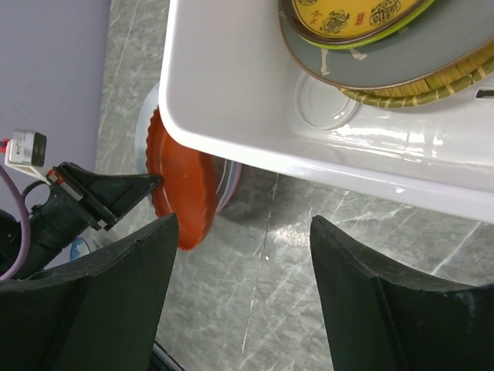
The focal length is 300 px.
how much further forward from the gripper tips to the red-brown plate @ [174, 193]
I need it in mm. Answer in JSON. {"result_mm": 174}
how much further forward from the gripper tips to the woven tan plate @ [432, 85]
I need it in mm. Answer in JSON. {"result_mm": 116}
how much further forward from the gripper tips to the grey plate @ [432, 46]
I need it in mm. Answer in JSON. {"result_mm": 116}
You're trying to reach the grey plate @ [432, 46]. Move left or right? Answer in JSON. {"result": "right"}
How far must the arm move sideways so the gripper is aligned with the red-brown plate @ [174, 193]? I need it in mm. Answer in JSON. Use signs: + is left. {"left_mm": 104}
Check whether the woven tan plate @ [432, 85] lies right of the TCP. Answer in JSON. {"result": true}
